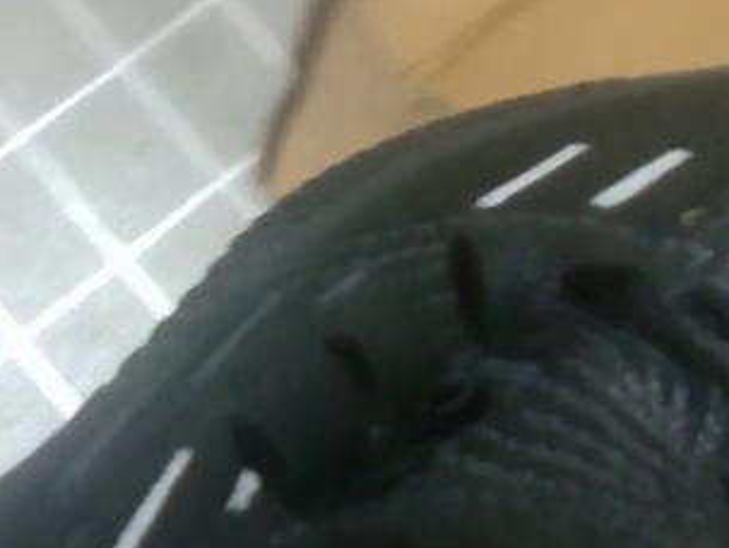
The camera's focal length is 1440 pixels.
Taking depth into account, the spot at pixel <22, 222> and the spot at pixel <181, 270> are 49 mm apart.
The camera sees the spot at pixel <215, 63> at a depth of 453 mm.
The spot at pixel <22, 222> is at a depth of 425 mm.
